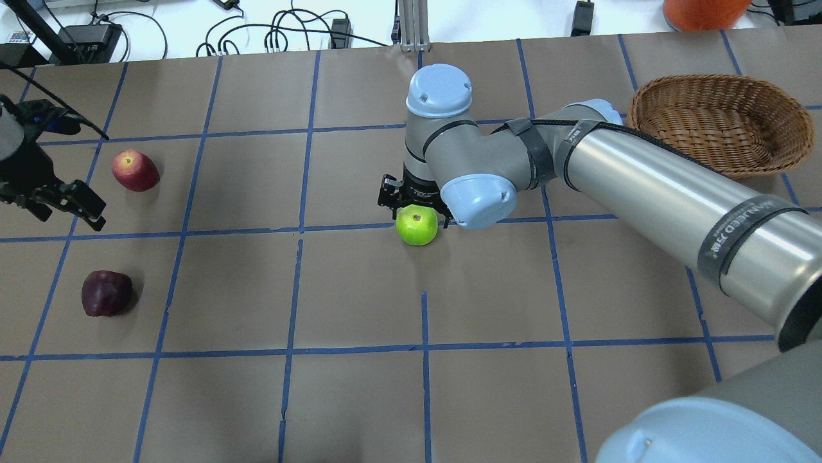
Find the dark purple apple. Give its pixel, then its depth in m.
(104, 292), 0.790 m
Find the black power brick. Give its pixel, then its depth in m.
(338, 41), 1.168 m
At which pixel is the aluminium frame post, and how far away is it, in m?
(414, 35), 1.026 m
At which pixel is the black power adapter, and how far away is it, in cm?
(582, 19), 115.7 cm
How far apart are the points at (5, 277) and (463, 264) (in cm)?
90.4
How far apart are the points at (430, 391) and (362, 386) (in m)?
0.116
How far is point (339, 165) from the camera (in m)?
0.950
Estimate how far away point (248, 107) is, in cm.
103.4
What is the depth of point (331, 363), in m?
0.783
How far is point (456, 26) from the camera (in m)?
1.211
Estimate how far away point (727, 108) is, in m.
0.939
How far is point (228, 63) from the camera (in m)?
1.089
